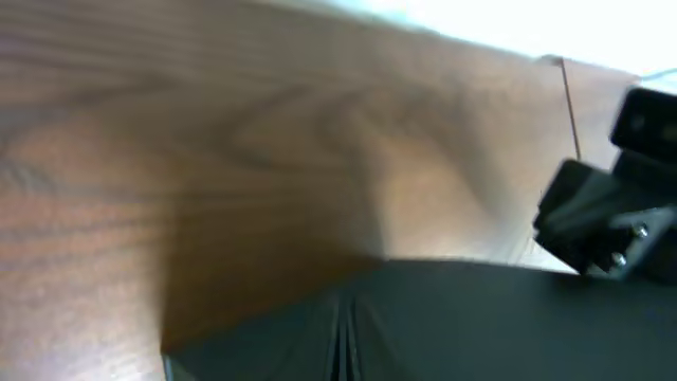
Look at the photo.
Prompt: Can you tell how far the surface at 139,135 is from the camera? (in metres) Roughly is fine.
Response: around 0.20 m

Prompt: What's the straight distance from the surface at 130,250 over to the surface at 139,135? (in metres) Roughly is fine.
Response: around 0.07 m

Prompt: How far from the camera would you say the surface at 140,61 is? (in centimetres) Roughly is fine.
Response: around 20 cm

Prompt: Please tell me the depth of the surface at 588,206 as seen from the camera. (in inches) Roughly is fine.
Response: around 8 in

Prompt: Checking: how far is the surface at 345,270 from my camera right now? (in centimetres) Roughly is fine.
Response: around 30 cm

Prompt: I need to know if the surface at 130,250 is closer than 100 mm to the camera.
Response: no

